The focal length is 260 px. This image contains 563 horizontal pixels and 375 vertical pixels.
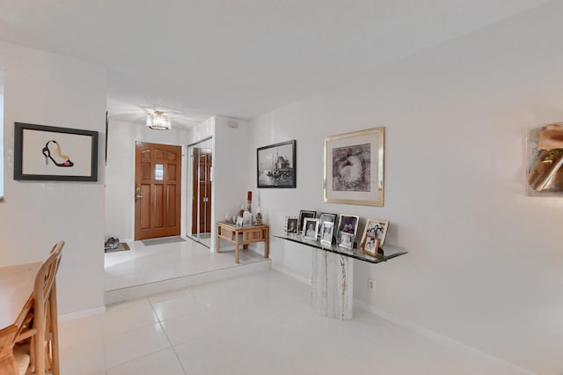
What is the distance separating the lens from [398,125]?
7.95 ft

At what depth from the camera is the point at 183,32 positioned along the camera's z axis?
1.99m

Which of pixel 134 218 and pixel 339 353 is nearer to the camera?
pixel 339 353

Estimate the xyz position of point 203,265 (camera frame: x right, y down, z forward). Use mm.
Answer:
(-1083, 1083, 3619)

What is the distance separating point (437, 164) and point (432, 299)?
1.14 m

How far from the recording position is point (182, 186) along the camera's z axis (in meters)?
5.54

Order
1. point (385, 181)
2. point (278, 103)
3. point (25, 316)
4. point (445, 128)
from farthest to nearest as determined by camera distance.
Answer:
point (278, 103) > point (385, 181) > point (445, 128) > point (25, 316)

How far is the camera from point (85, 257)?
2498 mm

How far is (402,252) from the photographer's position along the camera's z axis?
2275 millimetres

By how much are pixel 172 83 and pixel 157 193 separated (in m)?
2.95

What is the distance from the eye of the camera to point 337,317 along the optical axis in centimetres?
250

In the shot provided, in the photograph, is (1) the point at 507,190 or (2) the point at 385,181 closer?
(1) the point at 507,190

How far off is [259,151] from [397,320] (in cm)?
296

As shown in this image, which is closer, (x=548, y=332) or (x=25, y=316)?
(x=25, y=316)

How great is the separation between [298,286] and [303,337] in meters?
1.11

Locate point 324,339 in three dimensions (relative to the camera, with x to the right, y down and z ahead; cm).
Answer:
(35, 126, 216)

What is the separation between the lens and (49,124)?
2.32 m

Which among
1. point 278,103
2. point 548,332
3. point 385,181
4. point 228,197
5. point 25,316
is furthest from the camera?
point 228,197

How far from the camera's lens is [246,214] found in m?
4.12

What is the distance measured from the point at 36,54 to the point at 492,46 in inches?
145

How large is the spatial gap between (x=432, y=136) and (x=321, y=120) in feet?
4.31

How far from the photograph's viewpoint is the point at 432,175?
2.19 m

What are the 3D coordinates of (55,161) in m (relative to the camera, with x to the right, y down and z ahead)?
(-2.04, -0.23, 2.36)
